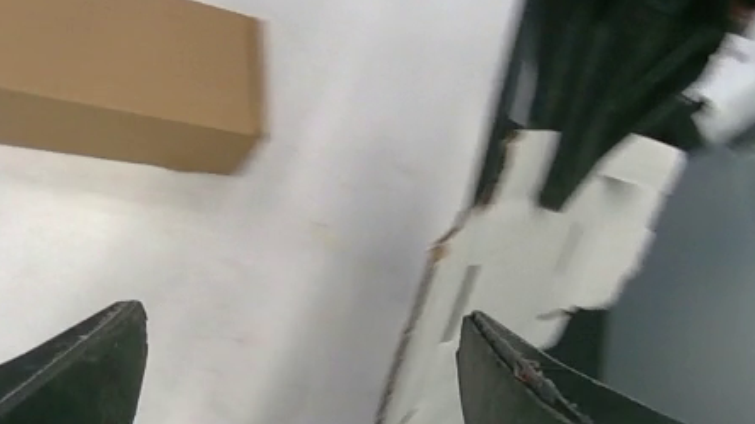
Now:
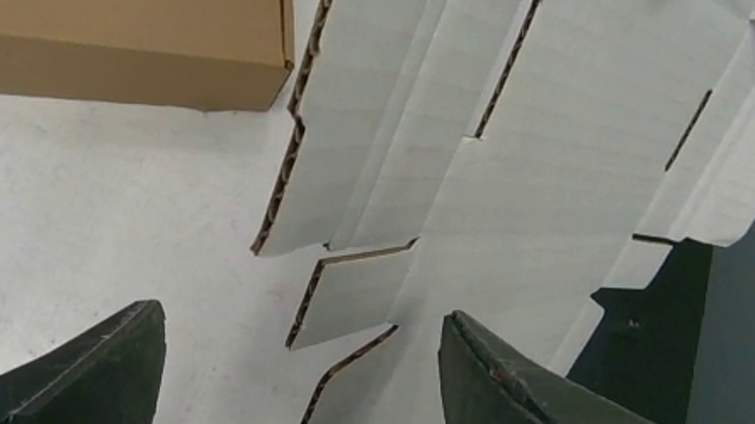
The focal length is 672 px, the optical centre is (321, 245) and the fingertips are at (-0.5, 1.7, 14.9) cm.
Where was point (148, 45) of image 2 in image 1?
[142, 109]
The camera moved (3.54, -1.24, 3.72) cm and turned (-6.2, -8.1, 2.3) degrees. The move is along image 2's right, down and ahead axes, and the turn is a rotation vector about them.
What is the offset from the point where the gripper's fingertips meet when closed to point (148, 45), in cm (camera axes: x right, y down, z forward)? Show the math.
Same point in image 1: (142, 109)
Lens distortion: small
Without the rotation = (142, 109) rotated by (6.2, 8.1, -2.3) degrees = (231, 42)
Parallax in x = 231 - 148 = 83 px
Pixels from centre = 231 - 321 = -90 px
Depth = (focal length × move right - pixels from centre × move ahead) / parallax = (672 × 3.54 - (-90) × 3.72) / 83 = (2378.88 - (-334.8)) / 83 = 2713.68 / 83 = 32.7 cm
Right of the camera = (x - centre x) × depth / focal length = (148 - 321) × 32.7 / 672 = -8.4 cm
Down from the camera = (y - centre y) × depth / focal length = (45 - 245) × 32.7 / 672 = -9.7 cm
From the fingertips = (right, down, depth) - fingertips = (-8.4, -9.7, 32.7) - (-0.5, 1.7, 14.9) = (-7.9, -11.4, 17.8) cm
Between the fingers? no
